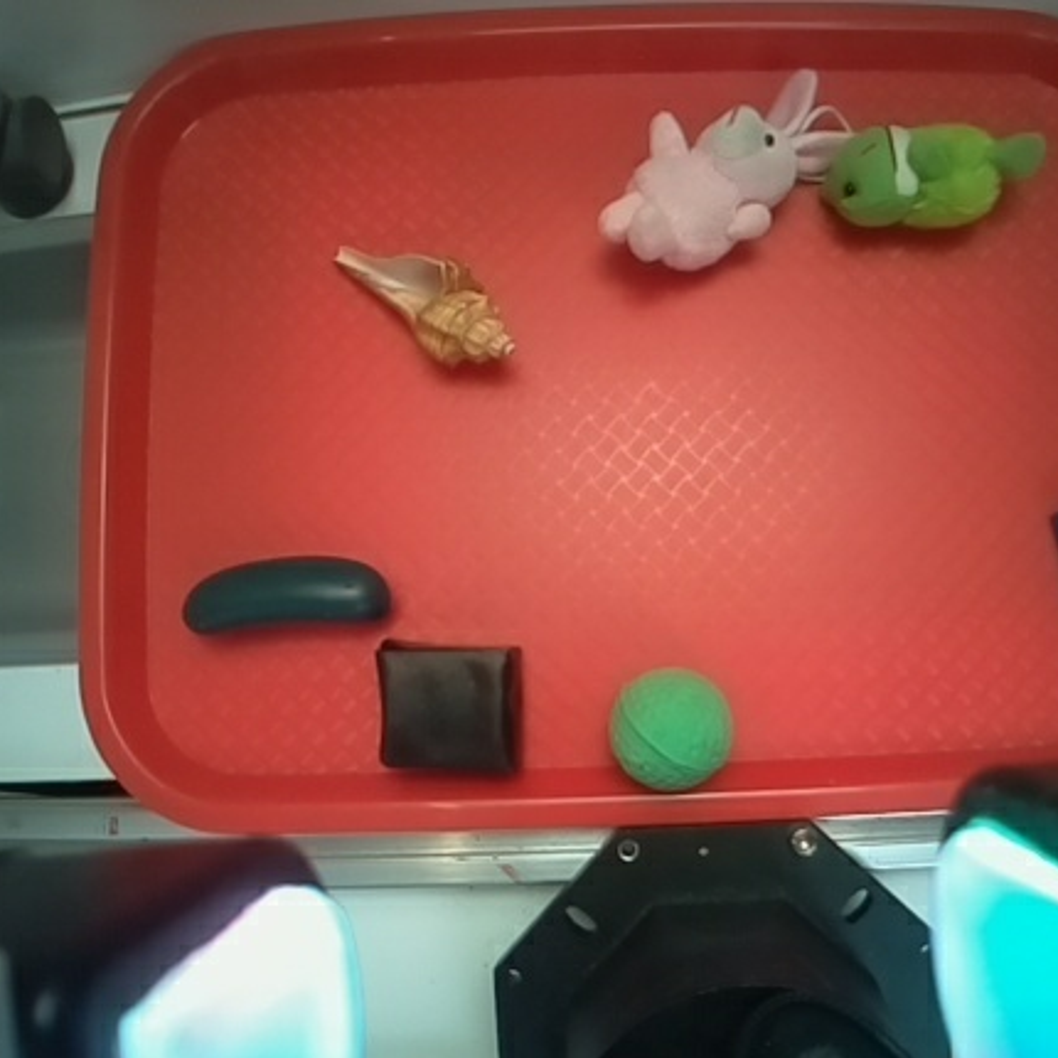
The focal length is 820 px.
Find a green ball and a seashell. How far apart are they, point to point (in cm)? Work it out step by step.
Green ball: pixel (675, 729), depth ≈ 25.0 cm
Seashell: pixel (431, 301), depth ≈ 27.2 cm
Gap in the image plane ≈ 16.3 cm
Depth gap = 27.2 - 25.0 = 2.2 cm
Total distance = √(gap in the image plane² + depth gap²) = √(16.3² + 2.2²) = 16.4 cm
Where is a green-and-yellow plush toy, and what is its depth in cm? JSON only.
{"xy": [933, 175], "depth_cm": 26.9}
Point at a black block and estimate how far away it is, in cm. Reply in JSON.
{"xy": [449, 704], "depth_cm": 26.5}
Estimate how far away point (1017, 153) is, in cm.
26.9
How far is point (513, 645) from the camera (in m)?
0.278
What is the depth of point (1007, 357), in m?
0.297
